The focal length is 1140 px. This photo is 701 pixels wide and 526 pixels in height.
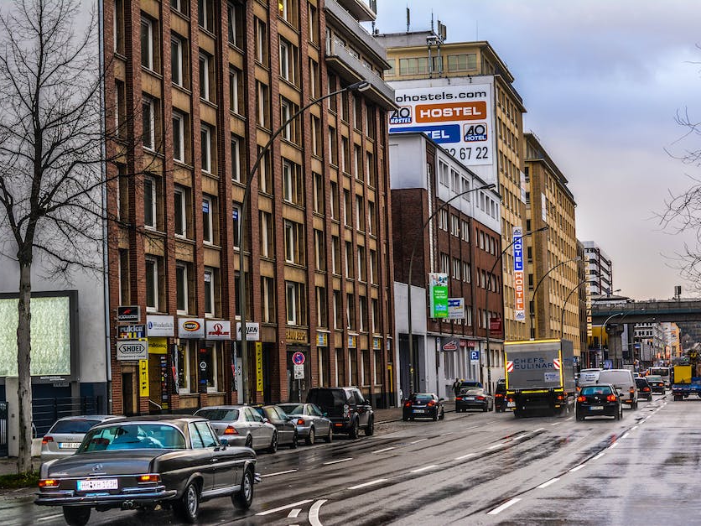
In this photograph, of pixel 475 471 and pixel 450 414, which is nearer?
pixel 475 471

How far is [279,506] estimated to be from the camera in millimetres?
16913

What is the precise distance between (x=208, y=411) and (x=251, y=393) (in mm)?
16803

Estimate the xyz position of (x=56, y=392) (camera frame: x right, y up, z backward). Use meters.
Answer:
(-9.34, -4.10, -36.21)

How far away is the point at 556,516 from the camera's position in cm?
1489

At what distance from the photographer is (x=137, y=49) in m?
38.2

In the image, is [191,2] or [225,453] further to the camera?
[191,2]

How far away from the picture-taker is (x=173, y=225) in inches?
1571

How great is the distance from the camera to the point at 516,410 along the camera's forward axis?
50.9m

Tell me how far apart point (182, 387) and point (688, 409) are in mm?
28941

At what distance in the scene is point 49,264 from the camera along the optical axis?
119 ft

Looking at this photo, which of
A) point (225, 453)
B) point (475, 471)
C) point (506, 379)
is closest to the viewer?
point (225, 453)

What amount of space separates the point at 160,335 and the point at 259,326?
29.6ft

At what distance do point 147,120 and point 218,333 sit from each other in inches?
335

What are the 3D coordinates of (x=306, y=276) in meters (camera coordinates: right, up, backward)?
(-2.07, -0.63, -53.42)

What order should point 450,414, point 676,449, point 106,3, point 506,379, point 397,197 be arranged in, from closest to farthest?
1. point 676,449
2. point 106,3
3. point 506,379
4. point 450,414
5. point 397,197

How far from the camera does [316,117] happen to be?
5651 cm

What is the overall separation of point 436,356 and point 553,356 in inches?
1109

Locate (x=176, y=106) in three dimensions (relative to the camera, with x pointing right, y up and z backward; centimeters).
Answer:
(-628, 566, -4110)

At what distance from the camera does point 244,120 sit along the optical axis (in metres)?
47.3

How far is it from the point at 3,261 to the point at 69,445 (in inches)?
553

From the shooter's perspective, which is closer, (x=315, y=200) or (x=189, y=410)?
(x=189, y=410)

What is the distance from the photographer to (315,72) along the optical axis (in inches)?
2238
